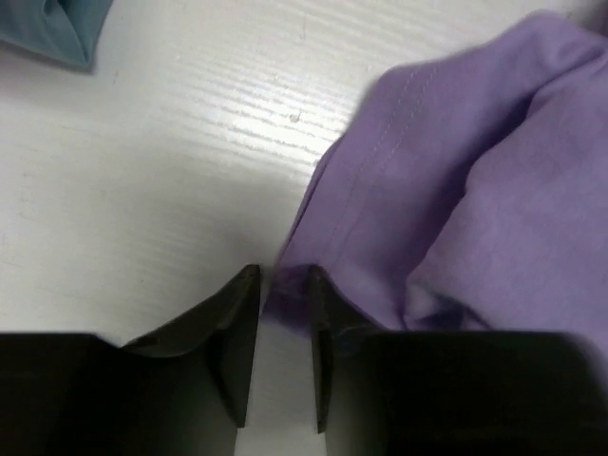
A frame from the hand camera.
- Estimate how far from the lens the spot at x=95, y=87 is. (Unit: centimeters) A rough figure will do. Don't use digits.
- fourteen centimetres
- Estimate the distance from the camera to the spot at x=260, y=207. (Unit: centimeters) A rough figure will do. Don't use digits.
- fifteen centimetres
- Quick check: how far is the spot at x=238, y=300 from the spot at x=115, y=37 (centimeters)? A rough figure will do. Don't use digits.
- eleven centimetres
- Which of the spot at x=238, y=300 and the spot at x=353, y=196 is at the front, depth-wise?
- the spot at x=238, y=300
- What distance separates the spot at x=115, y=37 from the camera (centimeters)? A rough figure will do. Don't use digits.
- fourteen centimetres
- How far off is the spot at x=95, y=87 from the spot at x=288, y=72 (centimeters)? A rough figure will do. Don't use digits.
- seven centimetres
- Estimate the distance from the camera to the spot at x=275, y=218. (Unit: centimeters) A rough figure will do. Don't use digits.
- fifteen centimetres
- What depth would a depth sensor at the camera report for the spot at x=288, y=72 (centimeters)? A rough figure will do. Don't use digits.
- fourteen centimetres
